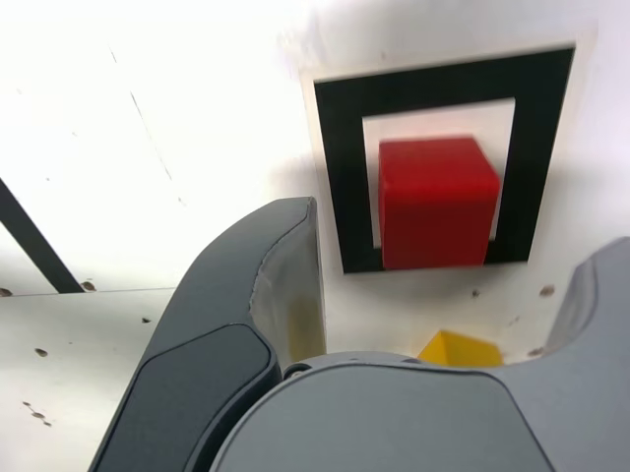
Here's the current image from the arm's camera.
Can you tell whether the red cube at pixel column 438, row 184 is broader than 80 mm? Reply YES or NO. NO.
